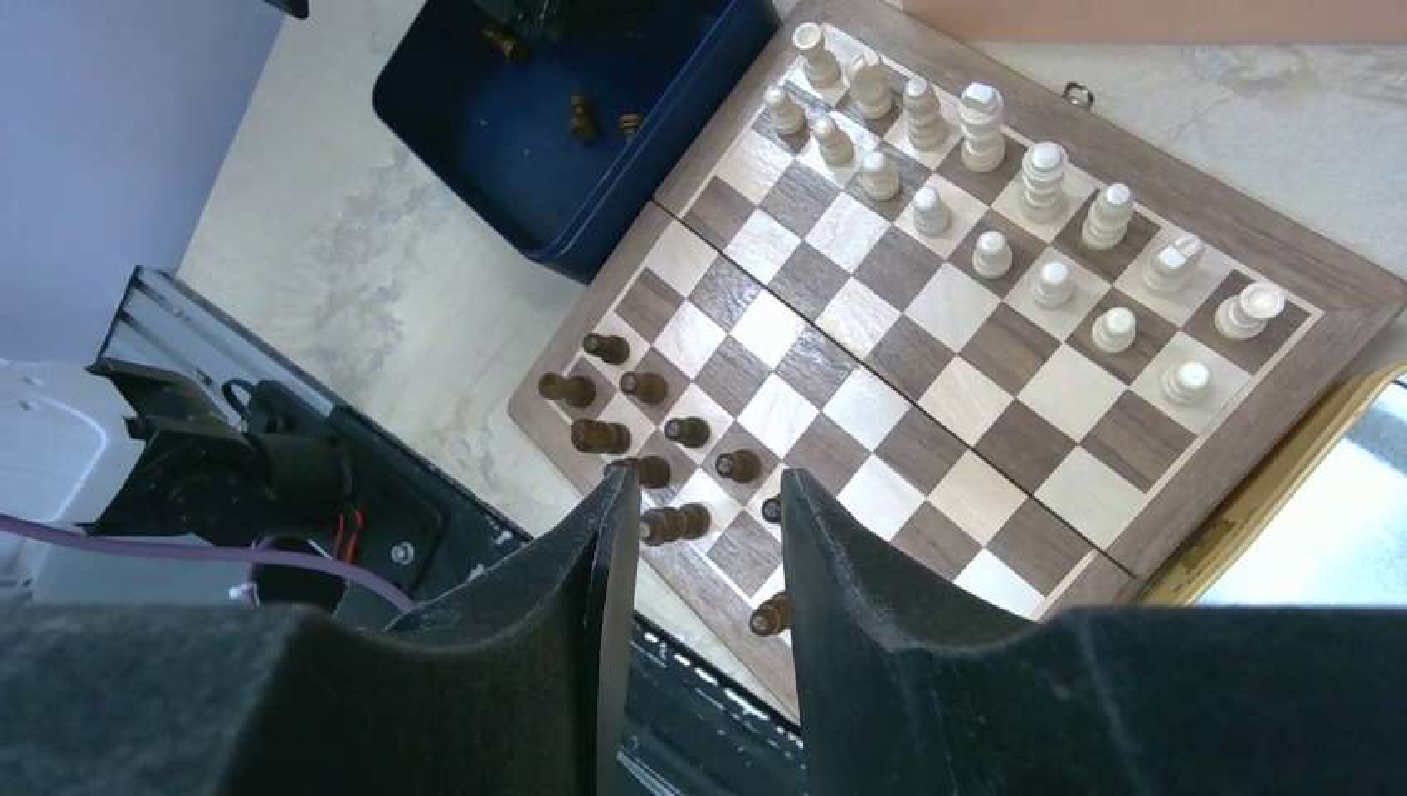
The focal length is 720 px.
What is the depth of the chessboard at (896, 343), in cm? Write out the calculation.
Physical size ≈ 28.6 cm
Edge pixels: (672, 174), (1173, 552)
Size in pixels = √((1173 − 672)² + (552 − 174)²) = 628 px
Distance = focal length × physical size ÷ size in pixels = 720 × 28.6 ÷ 628 = 32.8 cm
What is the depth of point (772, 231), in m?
0.354
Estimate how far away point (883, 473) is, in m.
0.321
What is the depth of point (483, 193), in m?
0.458
